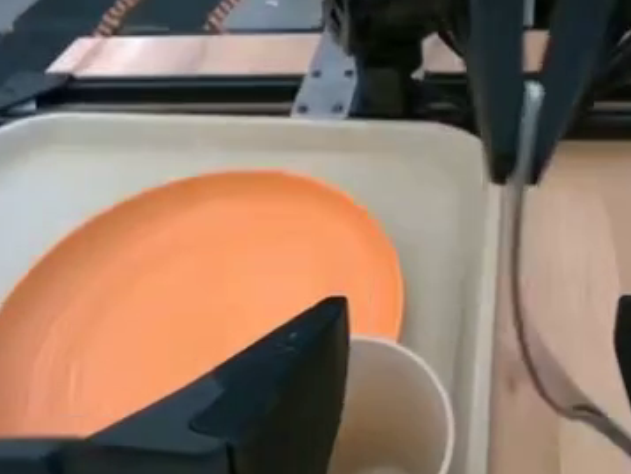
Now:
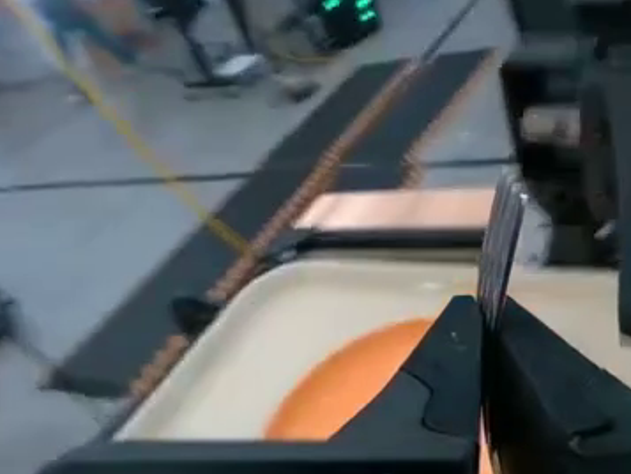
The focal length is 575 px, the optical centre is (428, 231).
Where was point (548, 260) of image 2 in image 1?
[354, 112]
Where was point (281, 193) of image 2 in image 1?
[39, 59]
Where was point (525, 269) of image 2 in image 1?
[328, 119]
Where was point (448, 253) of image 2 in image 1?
[238, 105]
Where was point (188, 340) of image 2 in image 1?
out of view
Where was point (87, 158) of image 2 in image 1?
out of view
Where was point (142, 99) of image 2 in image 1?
out of view
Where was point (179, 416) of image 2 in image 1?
out of view
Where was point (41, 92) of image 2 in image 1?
out of view
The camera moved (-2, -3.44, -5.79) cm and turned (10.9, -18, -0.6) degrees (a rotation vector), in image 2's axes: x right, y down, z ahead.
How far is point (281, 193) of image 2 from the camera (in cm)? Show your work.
Match in image 1: (39, 59)
Lens distortion: small
Without the rotation = (39, 59) rotated by (-10.9, 18, 0.6) degrees = (272, 186)
Parallax in x = 272 - 281 = -9 px, too small to triangulate
Estimated depth ≈ 287.0 cm
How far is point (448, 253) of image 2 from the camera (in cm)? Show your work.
Match in image 1: (238, 105)
Lens distortion: small
Without the rotation = (238, 105) rotated by (-10.9, 18, 0.6) degrees = (428, 220)
Parallax in y = 220 - 253 = -33 px
Pixels from centre = 220 - 231 = -11 px
Depth = (focal length * move down - pixels from centre * move ahead) / parallax = (575 * (-3.44) - (-11) * (-5.79)) / (-33) = (-1978 - 63.69) / (-33) = -2041.69 / (-33) = 61.9 cm
